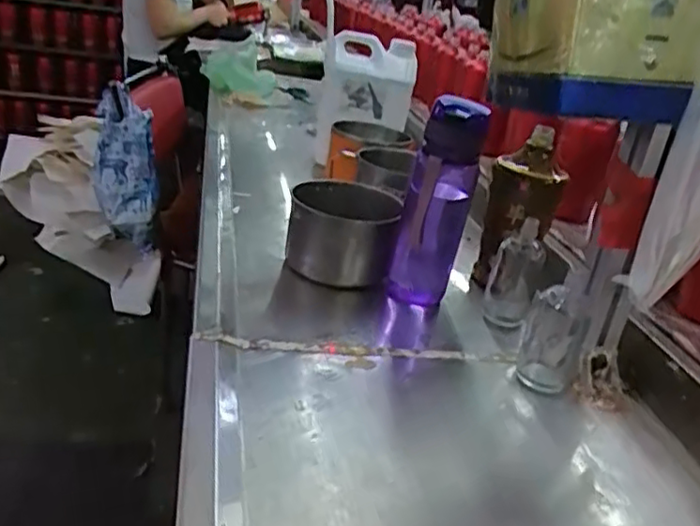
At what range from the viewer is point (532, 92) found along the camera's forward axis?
1.683 feet

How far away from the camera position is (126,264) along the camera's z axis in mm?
1749

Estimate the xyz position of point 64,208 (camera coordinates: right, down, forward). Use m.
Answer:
(-0.700, -0.135, 1.599)

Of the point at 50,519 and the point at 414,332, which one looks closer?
the point at 414,332

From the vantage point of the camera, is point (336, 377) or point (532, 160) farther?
point (532, 160)

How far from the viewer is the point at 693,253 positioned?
20.12 inches

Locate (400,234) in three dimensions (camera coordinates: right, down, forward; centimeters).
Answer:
(5.6, -3.2, 72.6)

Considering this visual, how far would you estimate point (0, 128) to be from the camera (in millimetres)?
2567

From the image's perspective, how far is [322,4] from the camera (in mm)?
2218

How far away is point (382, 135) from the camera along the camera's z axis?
43.50 inches

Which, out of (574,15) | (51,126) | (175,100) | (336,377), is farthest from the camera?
(51,126)

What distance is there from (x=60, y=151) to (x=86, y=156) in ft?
0.361

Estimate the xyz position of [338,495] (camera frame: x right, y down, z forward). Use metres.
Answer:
(-0.008, 0.164, 0.462)

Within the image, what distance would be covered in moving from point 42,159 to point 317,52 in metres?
1.374

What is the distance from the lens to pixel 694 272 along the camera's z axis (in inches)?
28.46

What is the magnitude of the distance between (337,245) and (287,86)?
1.027 meters

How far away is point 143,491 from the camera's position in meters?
0.940

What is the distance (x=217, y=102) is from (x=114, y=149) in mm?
320

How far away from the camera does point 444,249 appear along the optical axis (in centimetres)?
74.4

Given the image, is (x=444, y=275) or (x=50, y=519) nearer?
(x=444, y=275)

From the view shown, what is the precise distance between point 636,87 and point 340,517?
1.272ft

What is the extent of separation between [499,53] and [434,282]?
305mm

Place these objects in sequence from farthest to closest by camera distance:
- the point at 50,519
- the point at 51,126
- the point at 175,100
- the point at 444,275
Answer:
the point at 51,126 > the point at 175,100 > the point at 50,519 > the point at 444,275
